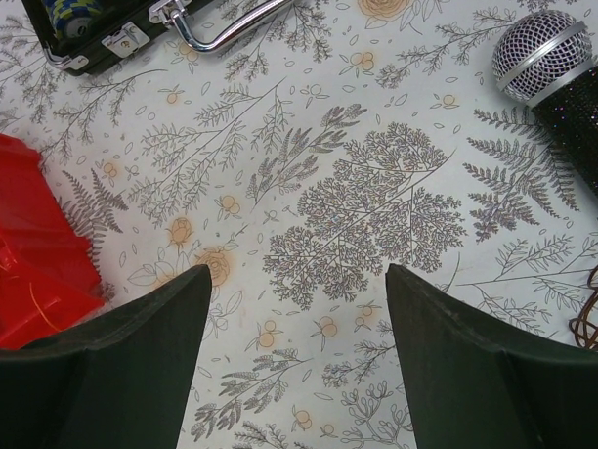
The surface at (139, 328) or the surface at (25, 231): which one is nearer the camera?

the surface at (139, 328)

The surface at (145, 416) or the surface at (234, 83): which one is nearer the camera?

the surface at (145, 416)

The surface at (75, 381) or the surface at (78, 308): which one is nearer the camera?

the surface at (75, 381)

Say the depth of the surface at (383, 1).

27.6 centimetres

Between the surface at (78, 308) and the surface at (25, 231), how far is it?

6.4 centimetres

